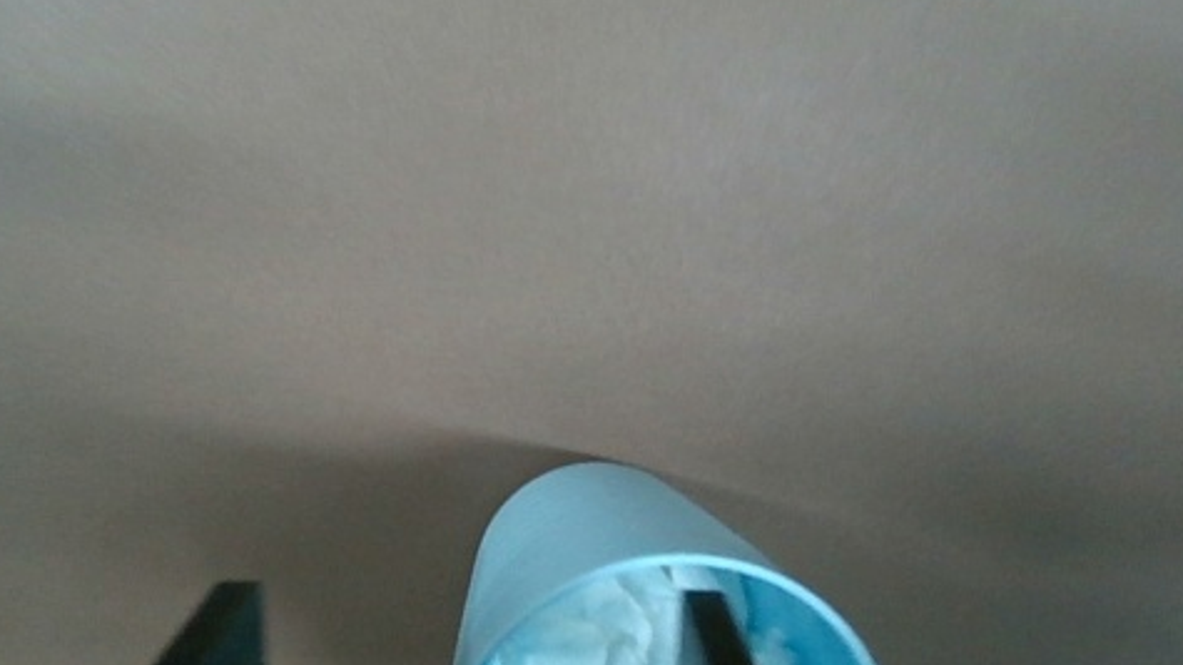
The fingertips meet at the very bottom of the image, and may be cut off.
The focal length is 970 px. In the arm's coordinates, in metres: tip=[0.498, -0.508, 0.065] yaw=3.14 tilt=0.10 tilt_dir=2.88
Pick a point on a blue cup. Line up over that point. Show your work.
Blue cup: pixel (591, 521)
Going straight down, the gripper lands at: (470, 662)
Offset right in the picture ≈ 0.024 m
Offset up in the picture ≈ 0.017 m
Picture right, in the arm's axes = (cos(yaw), sin(yaw)) = (cos(3.14), sin(3.14)) = (-1.000, 0.002)
Picture up, in the arm's axes = (-sin(yaw), cos(yaw)) = (-0.002, -1.000)
Move = offset right × picture right + offset up × picture up = 0.024 × (-1.000, 0.002) + 0.017 × (-0.002, -1.000) = (-0.024, -0.017) m
Goal = tip + move = (0.498, -0.508) + (-0.024, -0.017) = (0.474, -0.525) m
Distance to move = √((-0.024)² + (-0.017)²) = 0.029 m
Lined up to begin with (within 0.02 m)? 0.029 ≥ 0.02, so no
